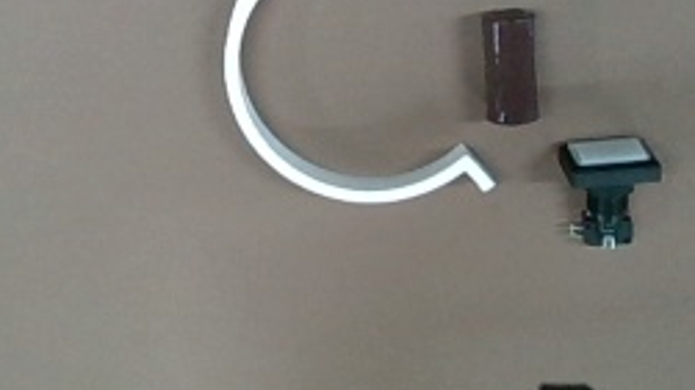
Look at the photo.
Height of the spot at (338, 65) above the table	0 millimetres
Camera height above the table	599 millimetres
